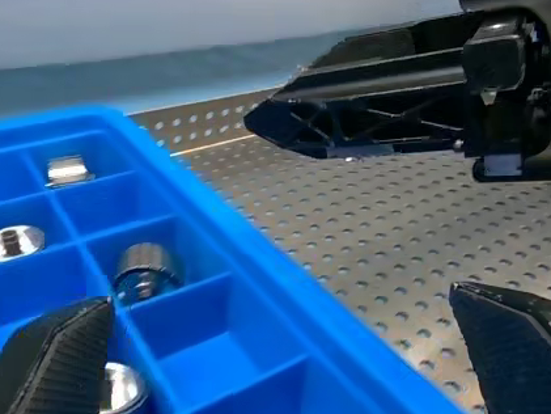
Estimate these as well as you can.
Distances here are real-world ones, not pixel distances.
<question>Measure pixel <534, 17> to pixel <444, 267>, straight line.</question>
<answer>Looks like 0.214 m.</answer>
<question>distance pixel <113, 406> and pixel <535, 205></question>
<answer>Looks like 0.355 m.</answer>
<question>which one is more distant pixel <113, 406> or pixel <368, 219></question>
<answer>Pixel <368, 219>, I'd say.</answer>
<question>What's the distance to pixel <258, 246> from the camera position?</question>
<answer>Roughly 0.213 m.</answer>
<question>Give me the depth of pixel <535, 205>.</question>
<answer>I'd estimate 0.410 m.</answer>
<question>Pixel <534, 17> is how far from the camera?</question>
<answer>0.132 m.</answer>
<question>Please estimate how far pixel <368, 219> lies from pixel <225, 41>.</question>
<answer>Somewhere around 0.364 m.</answer>
